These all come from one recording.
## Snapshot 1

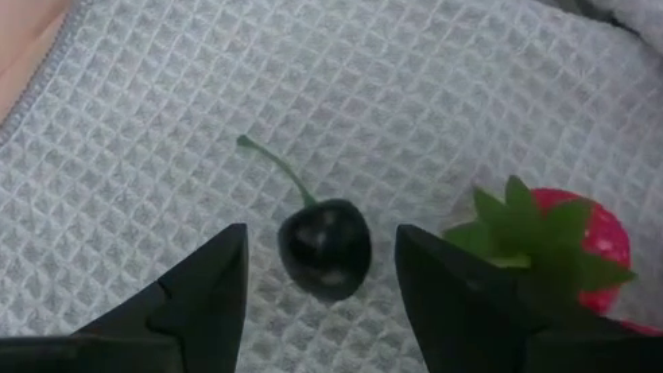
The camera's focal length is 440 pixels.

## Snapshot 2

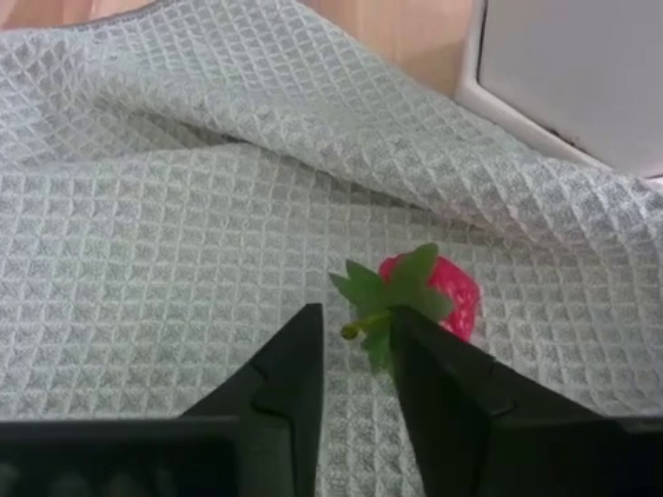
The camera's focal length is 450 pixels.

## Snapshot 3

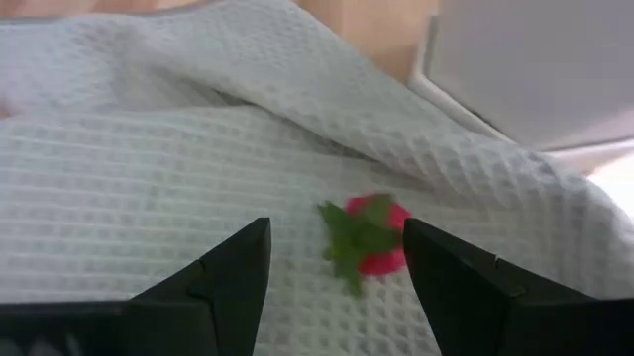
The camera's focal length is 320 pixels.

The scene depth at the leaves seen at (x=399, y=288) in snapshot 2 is 118 millimetres.
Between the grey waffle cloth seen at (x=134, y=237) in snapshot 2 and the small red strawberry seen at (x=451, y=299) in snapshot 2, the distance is 98 millimetres.
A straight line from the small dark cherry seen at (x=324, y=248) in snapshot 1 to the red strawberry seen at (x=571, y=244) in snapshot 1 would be 57 millimetres long.
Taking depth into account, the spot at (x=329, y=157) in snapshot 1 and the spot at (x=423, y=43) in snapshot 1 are 45 millimetres apart.
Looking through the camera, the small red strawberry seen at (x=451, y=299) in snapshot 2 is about 115 millimetres away.
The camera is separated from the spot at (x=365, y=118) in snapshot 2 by 169 millimetres.
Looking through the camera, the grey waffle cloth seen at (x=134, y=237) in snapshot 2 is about 142 millimetres away.
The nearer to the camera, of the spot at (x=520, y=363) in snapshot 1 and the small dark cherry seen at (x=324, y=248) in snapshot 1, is the spot at (x=520, y=363) in snapshot 1.
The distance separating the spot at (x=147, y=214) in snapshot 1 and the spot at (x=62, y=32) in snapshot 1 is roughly 67 millimetres.
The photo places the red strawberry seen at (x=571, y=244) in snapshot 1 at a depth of 106 millimetres.
